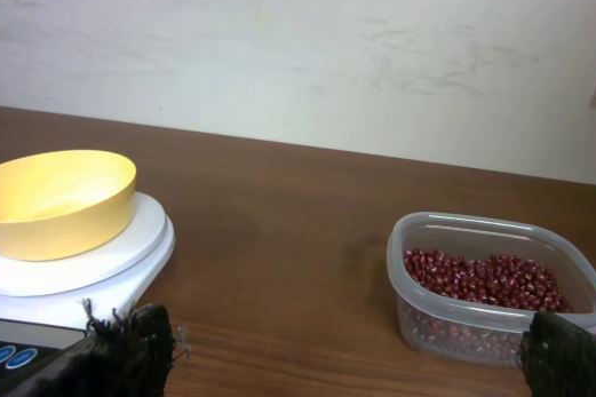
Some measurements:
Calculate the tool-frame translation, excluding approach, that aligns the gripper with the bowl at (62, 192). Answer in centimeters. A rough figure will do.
Left 27cm and down 7cm.
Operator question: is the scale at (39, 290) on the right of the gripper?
No.
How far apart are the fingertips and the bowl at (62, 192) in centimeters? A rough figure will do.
About 37cm.
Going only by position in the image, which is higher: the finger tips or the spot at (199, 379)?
The finger tips.
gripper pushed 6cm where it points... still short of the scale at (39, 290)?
Yes.
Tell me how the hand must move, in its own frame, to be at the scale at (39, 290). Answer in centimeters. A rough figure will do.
Left 23cm, down 11cm and forward 14cm.
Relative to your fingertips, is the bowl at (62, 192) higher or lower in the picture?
Higher.
